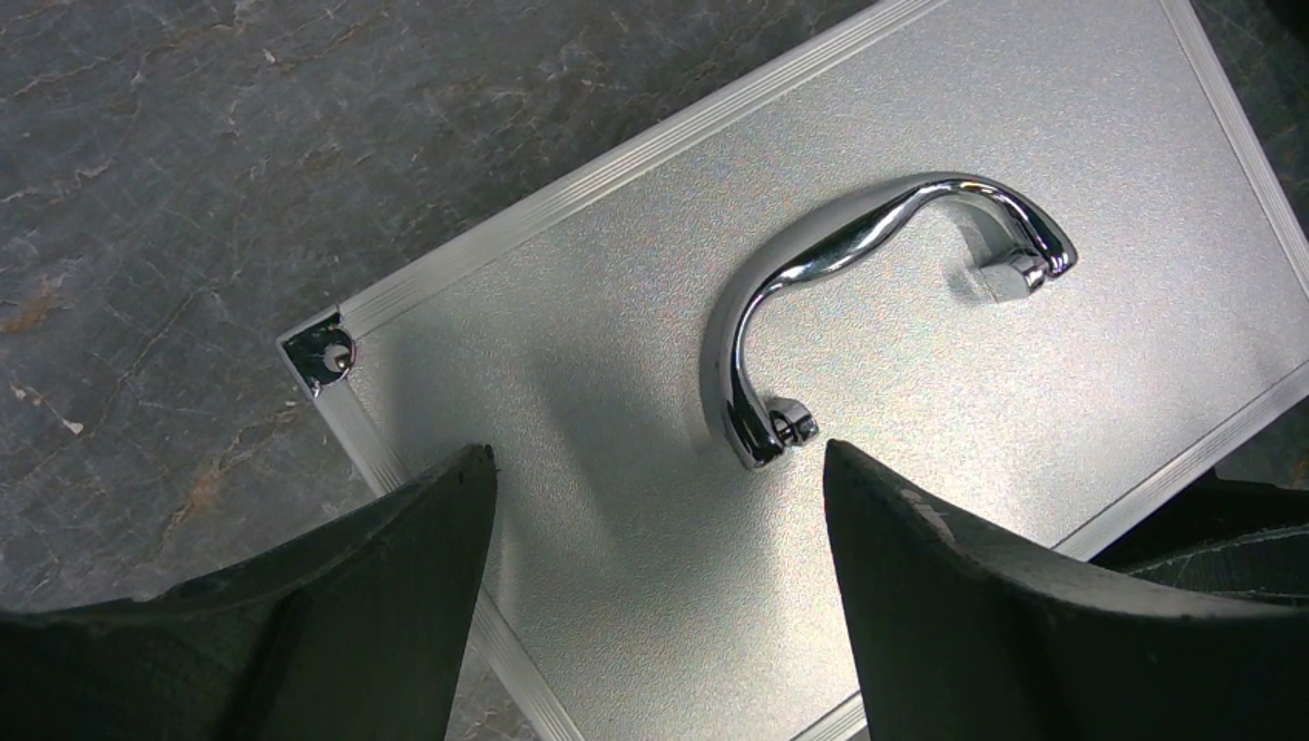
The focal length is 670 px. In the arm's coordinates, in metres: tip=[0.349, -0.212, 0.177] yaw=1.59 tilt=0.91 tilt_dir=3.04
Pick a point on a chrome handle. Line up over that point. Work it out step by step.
Chrome handle: pixel (771, 428)
Spot straight below the gripper: (650, 451)
Gap right in the image ~ 0.027 m
Gap up in the image ~ 0.005 m
Image right, in the arm's axes = (cos(yaw), sin(yaw)) = (cos(1.59), sin(1.59)) = (-0.019, 1.000)
Image up, in the arm's axes = (-sin(yaw), cos(yaw)) = (-1.000, -0.019)
Move = gap right * image right + gap up * image up = 0.027 * (-0.019, 1.000) + 0.005 * (-1.000, -0.019) = (-0.006, 0.027) m
Target = tip + move = (0.349, -0.212) + (-0.006, 0.027) = (0.343, -0.185) m
Length of the move = sqrt((-0.006)**2 + 0.027**2) = 0.028 m
Lined up to begin with (within 0.02 m)? 0.028 >= 0.02, so no
